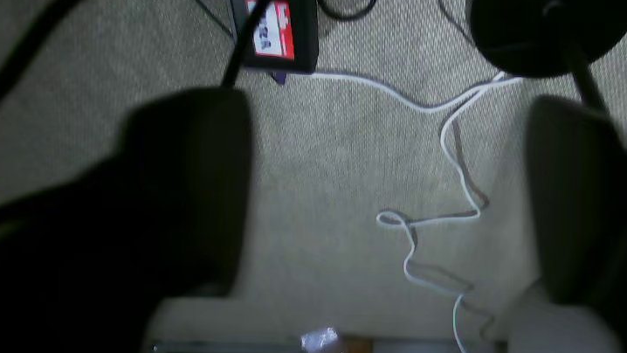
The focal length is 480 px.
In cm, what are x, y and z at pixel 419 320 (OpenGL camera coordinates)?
(33.7, -45.2, -148.1)

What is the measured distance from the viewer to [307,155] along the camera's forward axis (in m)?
0.931

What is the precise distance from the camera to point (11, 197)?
1.138 m

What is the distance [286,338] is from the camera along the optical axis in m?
1.669

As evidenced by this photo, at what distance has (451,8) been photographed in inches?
25.61

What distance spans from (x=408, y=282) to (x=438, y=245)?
21.4 cm

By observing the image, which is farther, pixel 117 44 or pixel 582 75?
pixel 117 44

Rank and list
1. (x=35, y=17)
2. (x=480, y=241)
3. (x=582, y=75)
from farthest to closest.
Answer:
(x=480, y=241) → (x=35, y=17) → (x=582, y=75)

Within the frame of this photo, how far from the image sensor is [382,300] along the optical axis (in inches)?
54.66

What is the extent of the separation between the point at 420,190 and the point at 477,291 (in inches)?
19.63

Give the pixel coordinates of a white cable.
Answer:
[437,221]

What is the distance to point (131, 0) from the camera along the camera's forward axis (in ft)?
2.340

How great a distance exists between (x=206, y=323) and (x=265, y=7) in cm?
125.3

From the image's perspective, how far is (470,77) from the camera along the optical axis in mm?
738

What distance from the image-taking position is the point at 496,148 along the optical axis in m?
0.856

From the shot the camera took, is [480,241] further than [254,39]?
Yes

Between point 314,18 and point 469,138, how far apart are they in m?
0.388

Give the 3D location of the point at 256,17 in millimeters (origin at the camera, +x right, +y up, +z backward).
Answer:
(-66, 192, -588)
